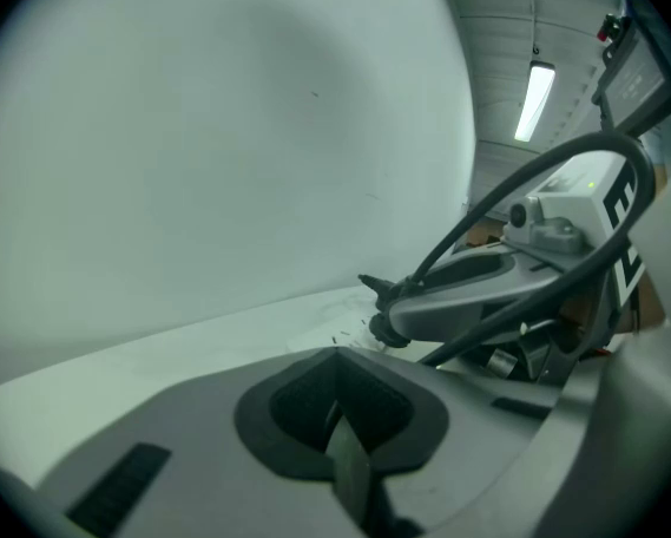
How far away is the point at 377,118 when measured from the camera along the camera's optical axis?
8.41 inches

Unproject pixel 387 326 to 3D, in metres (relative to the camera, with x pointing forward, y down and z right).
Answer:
(0.107, 0.036, 0.033)

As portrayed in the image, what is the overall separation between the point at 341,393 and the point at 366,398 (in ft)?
0.078

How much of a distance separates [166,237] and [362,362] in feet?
0.547

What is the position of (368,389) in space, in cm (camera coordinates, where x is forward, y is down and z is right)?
(7.5, 5.8, 1.6)

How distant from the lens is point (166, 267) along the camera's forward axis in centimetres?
11.5

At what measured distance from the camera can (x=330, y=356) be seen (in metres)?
0.095

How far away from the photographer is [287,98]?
0.419 ft

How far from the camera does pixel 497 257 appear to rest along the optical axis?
0.102 meters

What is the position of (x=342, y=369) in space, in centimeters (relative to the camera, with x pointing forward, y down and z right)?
(9.3, 5.7, 0.4)

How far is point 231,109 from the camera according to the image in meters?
0.103

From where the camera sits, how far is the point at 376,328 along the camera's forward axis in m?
0.114

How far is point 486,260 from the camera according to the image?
107 mm

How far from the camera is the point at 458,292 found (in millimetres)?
82
